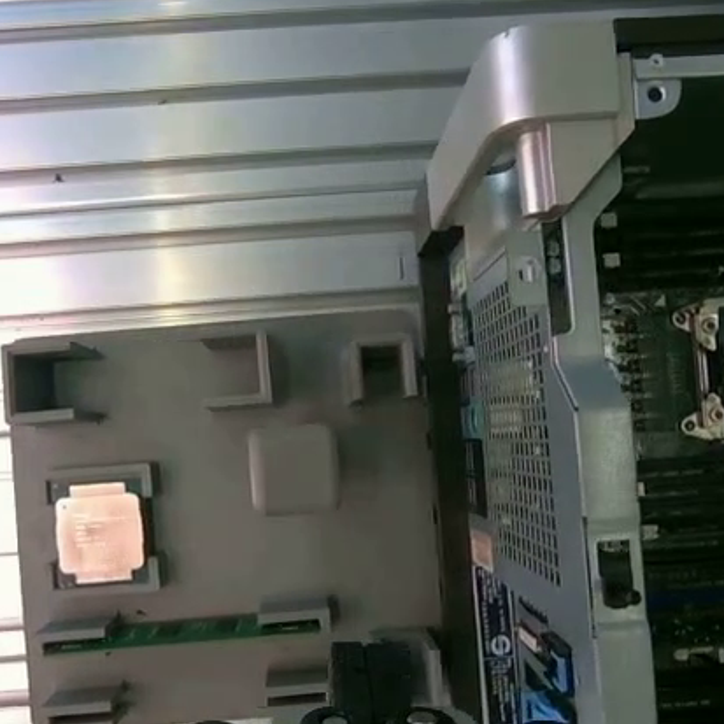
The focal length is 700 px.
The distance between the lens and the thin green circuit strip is 0.349 metres.
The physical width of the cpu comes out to 0.043 metres.
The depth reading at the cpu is 0.348 metres.
